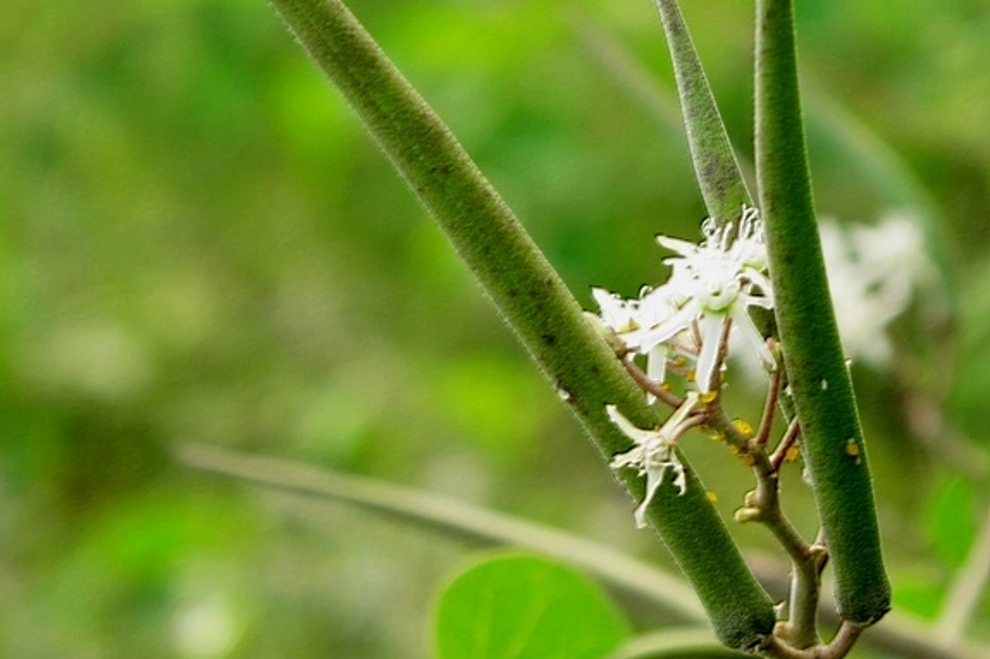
The distance between the lens and the slender pointed pod at pixel (402, 143) is 13.7cm.
Between the white flower at pixel (698, 301) and the spot at pixel (691, 523), the distance is 1.8cm.
In camera coordinates, the spot at pixel (734, 301) has a depth of 15.0cm.
The depth of the white flower at pixel (698, 301) is 15.0cm.
The estimated depth of the spot at pixel (653, 319) from the camera is 15.3cm.
